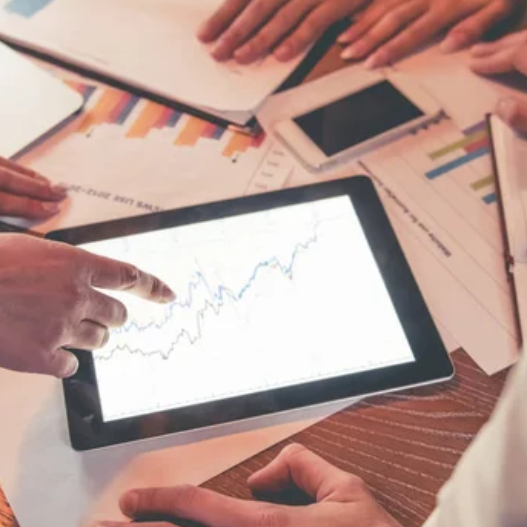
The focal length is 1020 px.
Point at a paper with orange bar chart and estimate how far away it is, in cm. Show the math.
Position in the image: (149, 159)
Edges: (23, 159), (291, 162)
Apparent size = sqrt((291 - 23)^2 + (162 - 159)^2) = 268 px
True size: about 19.7 cm
Depth = focal length * true size / apparent size = 1020 * 19.7 / 268 = 75.0 cm
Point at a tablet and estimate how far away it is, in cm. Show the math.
Position in the image: (254, 315)
Edges: (63, 383), (410, 272)
Apparent size = sqrt((410 - 63)^2 + (383 - 272)^2) = 364 px
True size: about 23.1 cm
Depth = focal length * true size / apparent size = 1020 * 23.1 / 364 = 64.7 cm
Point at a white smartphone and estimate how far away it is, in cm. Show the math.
Position in the image: (352, 117)
Edges: (278, 137), (430, 97)
Apparent size = sqrt((430 - 278)^2 + (137 - 97)^2) = 157 px
True size: about 11.6 cm
Depth = focal length * true size / apparent size = 1020 * 11.6 / 157 = 75.4 cm
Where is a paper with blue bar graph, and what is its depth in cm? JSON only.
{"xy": [132, 9], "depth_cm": 84.0}
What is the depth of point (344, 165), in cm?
73.3
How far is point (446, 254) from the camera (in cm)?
68.5
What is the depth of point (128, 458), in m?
0.625
